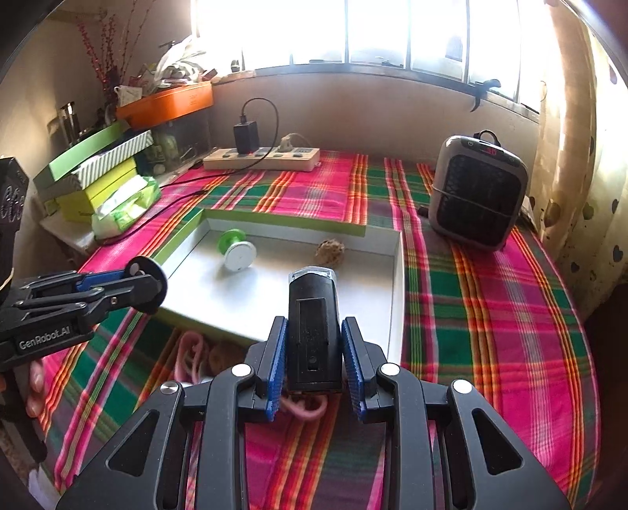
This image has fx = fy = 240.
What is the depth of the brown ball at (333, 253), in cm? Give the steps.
True size ≈ 2.7 cm
Edges: (316, 250), (343, 256)
Apparent size = √((343 - 316)² + (256 - 250)²) = 28 px
Distance = focal length · true size / apparent size = 240 · 2.7 / 28 = 23.1 cm
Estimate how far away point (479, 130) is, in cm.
38.8
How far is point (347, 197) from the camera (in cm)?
35.6
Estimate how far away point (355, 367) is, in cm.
8.1
